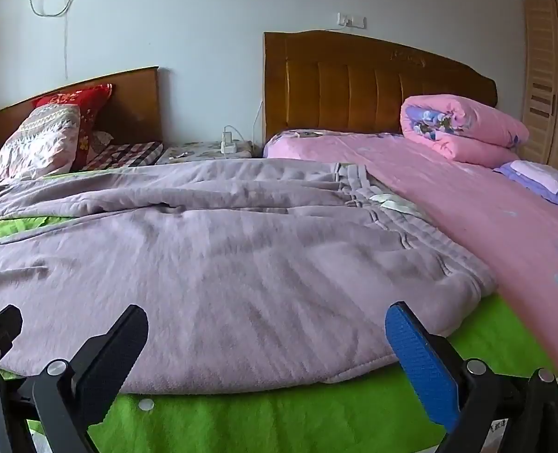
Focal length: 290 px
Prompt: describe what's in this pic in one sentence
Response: A bedroom with a greyish-mauve garment spread over a green surface between black robot grippers, with a pink-covered bed, wooden headboards and some pillows behind it.

Prompt: Is the pink sheet seen at (498,236) set back farther from the camera than the waistband seen at (377,199)? Reply YES or NO.
Response: YES.

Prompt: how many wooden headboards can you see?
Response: There are two wooden headboards.

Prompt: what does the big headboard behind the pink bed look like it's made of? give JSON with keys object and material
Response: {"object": "headboard", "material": "wood"}

Prompt: Tell me the distance between the spot at pixel (187,25) and the spot at pixel (488,117). Measure in m.
Response: Around 1.70 m.

Prompt: Is the spot at pixel (178,126) less than 1 m from the camera? Reply YES or NO.
Response: NO.

Prompt: What is the distance between the pink sheet seen at (498,236) and the waistband seen at (377,199), measured point to point (m)?
Response: Around 0.41 m.

